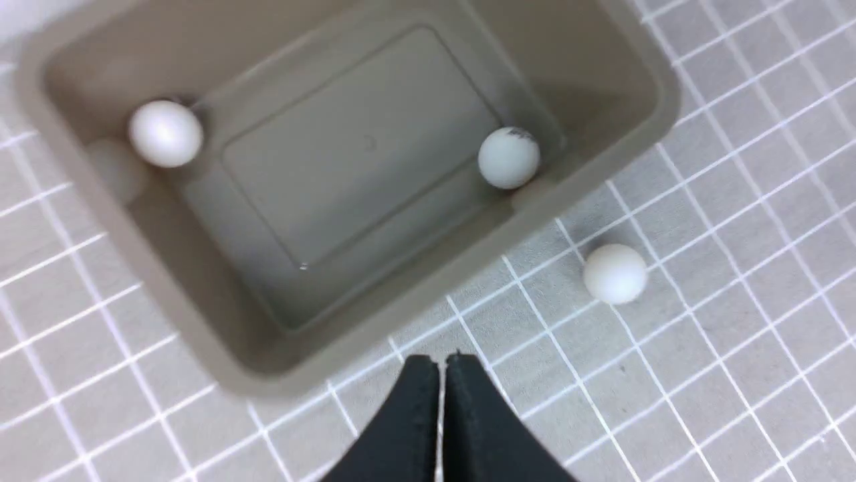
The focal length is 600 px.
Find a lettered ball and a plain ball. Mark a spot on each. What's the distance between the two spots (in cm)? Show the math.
Lettered ball: at (509, 156), depth ~ 39.9 cm
Plain ball: at (165, 133), depth ~ 36.0 cm
Difference across the image ~ 20.9 cm
Depth difference = 39.9 - 36.0 = 3.9 cm
Straight-line distance = sqrt(difference across the image**2 + depth difference**2) = sqrt(20.9**2 + 3.9**2) = 21.3 cm
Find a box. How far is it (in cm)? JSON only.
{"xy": [136, 241], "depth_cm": 29.5}
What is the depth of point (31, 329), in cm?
36.6
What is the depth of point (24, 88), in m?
0.297
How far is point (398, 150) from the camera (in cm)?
41.7
